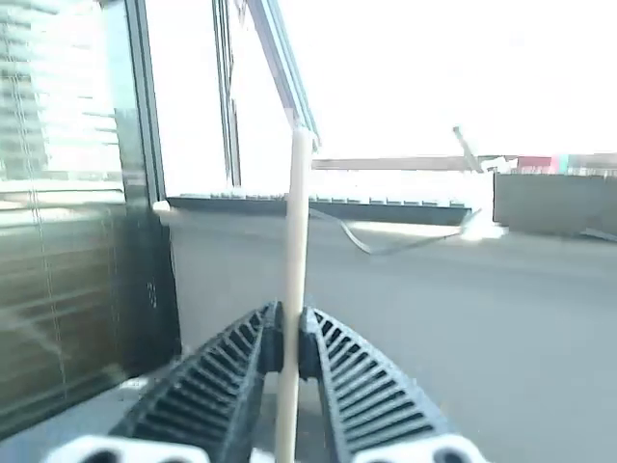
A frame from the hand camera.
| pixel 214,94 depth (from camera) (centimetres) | 82.2 |
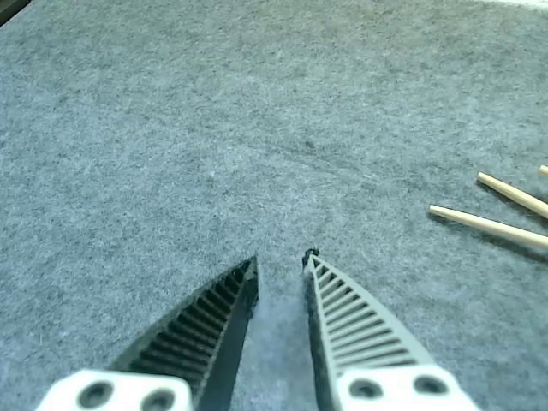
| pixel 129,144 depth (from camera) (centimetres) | 26.3 |
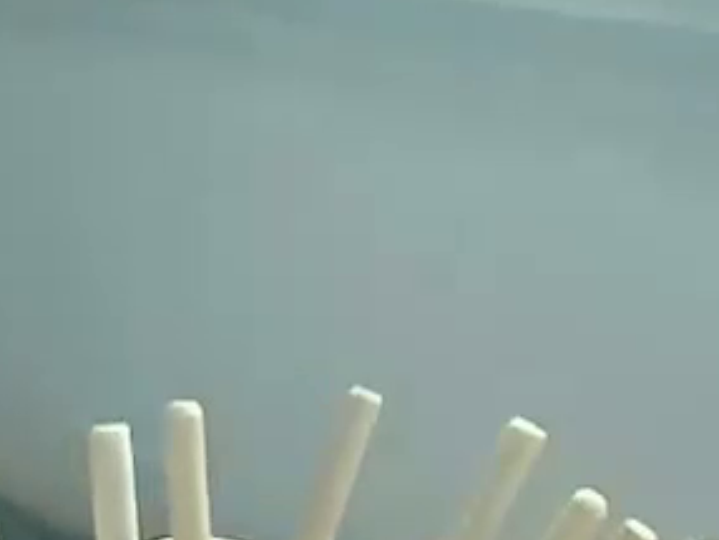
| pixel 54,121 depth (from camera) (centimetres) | 47.9 |
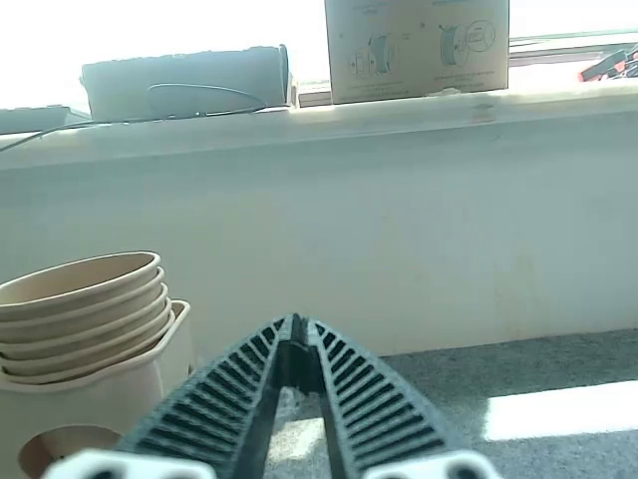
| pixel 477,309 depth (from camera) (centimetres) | 50.6 |
